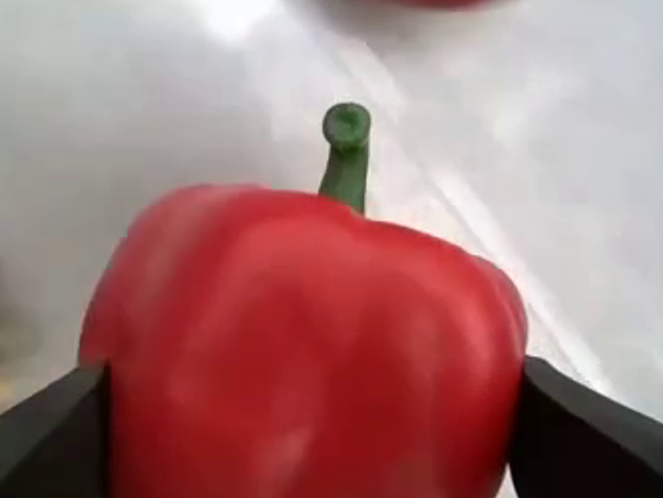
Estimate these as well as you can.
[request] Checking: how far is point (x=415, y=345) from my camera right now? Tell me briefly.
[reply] The camera is separated from point (x=415, y=345) by 8.7 cm.
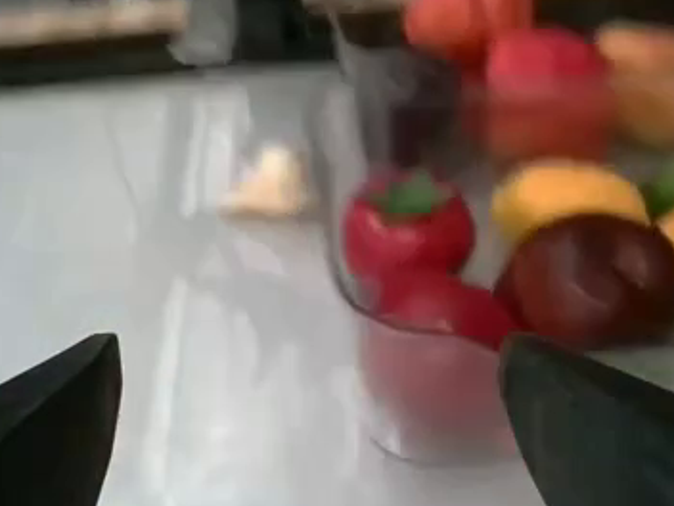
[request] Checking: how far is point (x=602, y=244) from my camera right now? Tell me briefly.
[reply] The camera is separated from point (x=602, y=244) by 26.4 cm.
